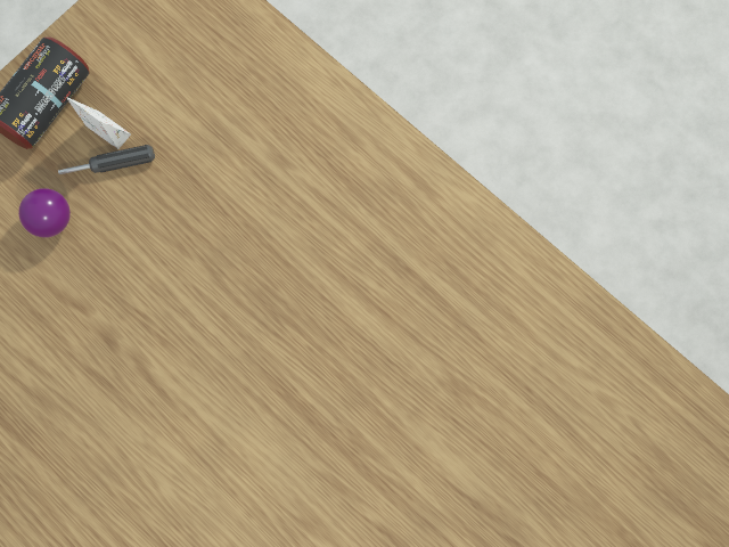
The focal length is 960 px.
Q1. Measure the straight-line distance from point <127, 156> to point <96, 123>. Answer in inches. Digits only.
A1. 2

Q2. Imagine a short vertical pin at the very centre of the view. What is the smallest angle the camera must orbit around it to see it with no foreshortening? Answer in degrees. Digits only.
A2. 76

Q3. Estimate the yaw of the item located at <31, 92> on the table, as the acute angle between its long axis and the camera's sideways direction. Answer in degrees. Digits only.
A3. 58

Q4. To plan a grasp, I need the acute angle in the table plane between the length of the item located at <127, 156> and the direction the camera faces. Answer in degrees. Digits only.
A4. 76

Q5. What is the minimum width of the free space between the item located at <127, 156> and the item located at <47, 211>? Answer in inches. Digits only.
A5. 1

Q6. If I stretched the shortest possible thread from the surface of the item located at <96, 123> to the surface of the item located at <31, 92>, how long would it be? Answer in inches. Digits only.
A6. 1

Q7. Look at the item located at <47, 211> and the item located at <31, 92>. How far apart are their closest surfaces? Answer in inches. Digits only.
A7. 2

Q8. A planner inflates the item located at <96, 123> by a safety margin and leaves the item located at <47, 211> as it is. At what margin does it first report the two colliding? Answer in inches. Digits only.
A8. 3

